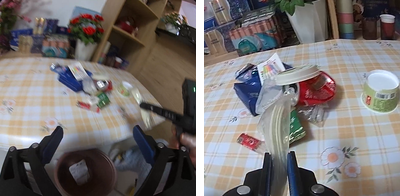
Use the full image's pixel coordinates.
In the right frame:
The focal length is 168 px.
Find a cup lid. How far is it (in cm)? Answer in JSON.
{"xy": [297, 75], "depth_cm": 28.1}
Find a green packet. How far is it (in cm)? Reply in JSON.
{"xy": [296, 128], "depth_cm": 28.0}
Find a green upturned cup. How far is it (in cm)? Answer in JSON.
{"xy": [381, 92], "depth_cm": 25.9}
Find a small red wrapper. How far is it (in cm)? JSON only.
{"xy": [250, 141], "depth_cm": 30.7}
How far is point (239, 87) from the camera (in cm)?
39.9
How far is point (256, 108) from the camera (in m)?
0.331
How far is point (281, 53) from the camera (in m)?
0.583
